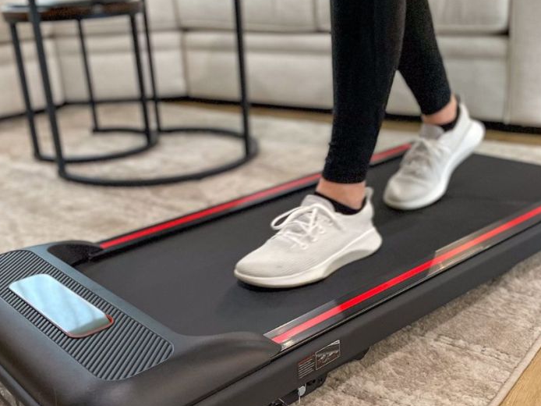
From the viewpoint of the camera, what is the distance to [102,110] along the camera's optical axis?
2.92m

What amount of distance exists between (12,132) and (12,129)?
45 millimetres

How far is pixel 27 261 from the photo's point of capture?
3.49 ft

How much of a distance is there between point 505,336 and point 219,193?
957mm

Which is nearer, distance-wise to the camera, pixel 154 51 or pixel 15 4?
pixel 15 4

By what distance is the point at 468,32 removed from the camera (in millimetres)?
2169

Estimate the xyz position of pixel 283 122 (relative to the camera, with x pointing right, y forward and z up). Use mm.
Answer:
(51, 2558, 316)

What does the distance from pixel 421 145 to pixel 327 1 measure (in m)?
1.15

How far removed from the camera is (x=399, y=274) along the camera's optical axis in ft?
3.39

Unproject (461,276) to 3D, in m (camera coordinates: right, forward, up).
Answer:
(0.31, 1.06, -0.12)

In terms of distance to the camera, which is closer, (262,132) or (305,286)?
(305,286)

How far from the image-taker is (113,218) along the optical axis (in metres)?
1.64

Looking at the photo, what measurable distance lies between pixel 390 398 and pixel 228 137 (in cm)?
162

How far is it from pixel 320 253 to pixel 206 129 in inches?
57.4

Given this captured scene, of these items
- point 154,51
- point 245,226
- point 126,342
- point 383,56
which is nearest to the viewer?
point 126,342

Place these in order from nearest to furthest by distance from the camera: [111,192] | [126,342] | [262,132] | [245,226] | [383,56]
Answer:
1. [126,342]
2. [383,56]
3. [245,226]
4. [111,192]
5. [262,132]

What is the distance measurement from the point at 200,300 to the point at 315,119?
1658 millimetres

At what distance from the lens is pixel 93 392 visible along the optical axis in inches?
28.4

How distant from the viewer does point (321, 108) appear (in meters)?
2.64

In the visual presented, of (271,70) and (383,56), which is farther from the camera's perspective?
(271,70)

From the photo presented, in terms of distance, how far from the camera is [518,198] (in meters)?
1.39

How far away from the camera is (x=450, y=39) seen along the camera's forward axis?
7.25 ft

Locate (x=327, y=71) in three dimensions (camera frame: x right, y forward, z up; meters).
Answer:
(0.22, 2.52, 0.51)
